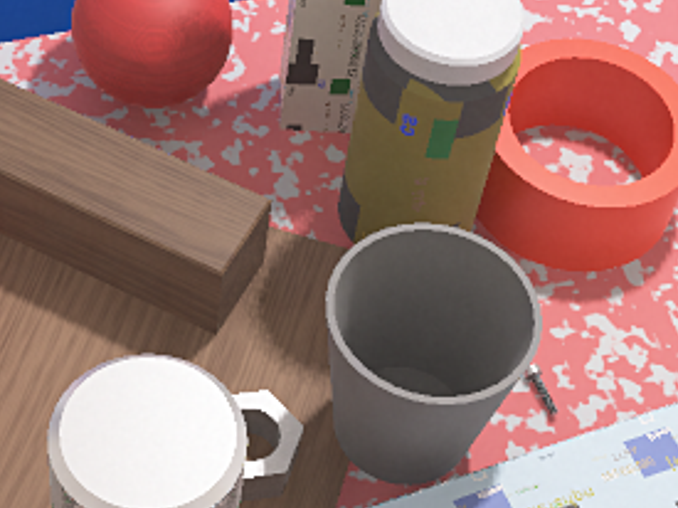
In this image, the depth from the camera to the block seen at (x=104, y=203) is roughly 69.2 cm.
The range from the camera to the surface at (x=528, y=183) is 72.6 cm.
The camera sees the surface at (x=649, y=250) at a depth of 77.3 cm.
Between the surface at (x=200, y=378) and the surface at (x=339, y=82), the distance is 24.4 cm.
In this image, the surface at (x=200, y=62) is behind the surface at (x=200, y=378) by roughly 19.5 cm.
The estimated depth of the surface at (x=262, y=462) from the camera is 65.7 cm.
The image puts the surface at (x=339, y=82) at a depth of 76.5 cm.
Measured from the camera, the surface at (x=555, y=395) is 71.9 cm away.
